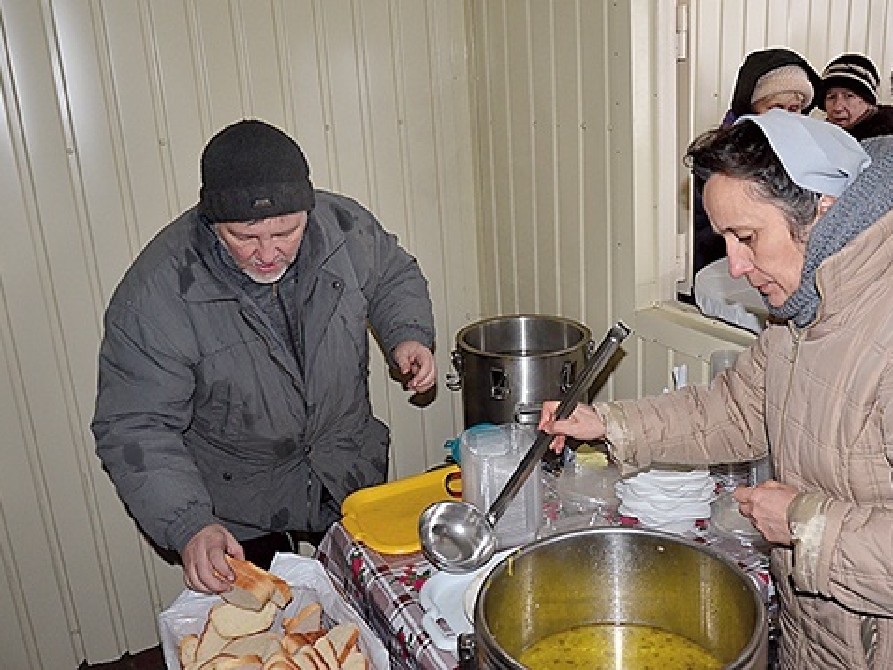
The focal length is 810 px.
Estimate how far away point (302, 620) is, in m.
1.410
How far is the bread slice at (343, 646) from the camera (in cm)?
130.0
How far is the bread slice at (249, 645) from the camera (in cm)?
134.5
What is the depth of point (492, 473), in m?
1.502
